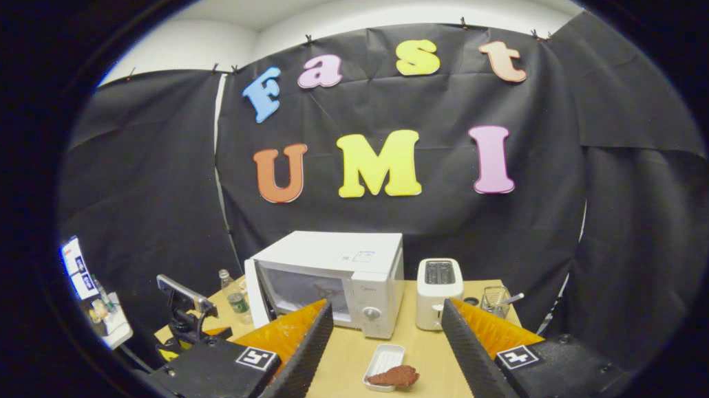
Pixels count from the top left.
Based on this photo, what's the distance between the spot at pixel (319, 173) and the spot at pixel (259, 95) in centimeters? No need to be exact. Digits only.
64
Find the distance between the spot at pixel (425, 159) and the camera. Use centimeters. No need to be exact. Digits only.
84
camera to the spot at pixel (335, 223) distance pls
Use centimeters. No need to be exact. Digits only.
99
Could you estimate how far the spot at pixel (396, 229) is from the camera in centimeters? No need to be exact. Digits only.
90
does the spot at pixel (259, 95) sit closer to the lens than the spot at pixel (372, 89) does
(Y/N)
N
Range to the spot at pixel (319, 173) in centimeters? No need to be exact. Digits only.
99
